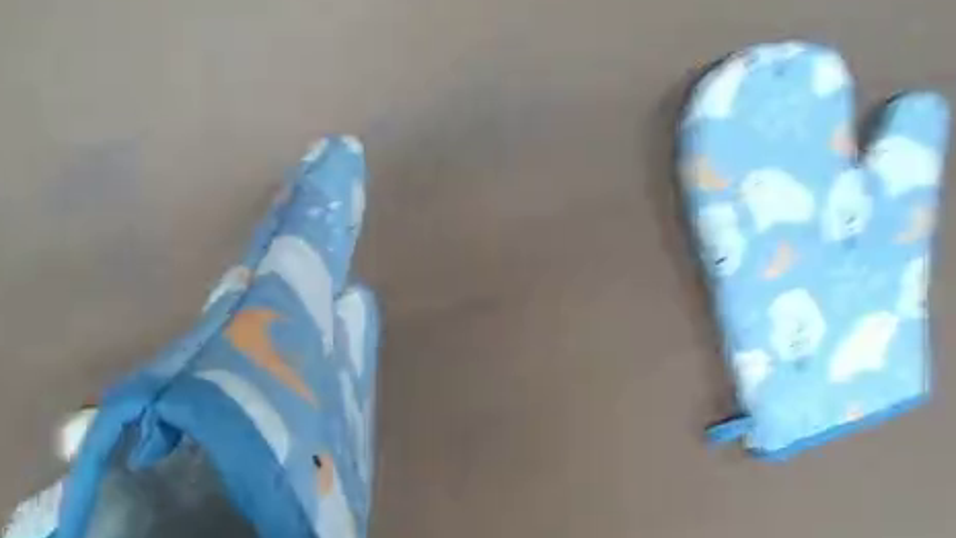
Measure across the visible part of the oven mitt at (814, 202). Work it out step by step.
Actual size ≈ 25.3 cm
Endpoints: (814, 46), (814, 444)
Size in the image = 444 − 46 = 398 px
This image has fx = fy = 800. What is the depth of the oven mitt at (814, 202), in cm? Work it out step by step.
Distance = focal length × actual size / size in the image = 800 × 25.3 / 398 = 50.9 cm
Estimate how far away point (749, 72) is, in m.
0.45
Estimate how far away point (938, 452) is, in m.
0.58
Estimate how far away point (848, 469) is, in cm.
56.7
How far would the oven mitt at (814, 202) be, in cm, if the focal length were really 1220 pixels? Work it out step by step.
Distance = focal length × actual size / size in the image = 1220 × 25.3 / 398 = 77.6 cm
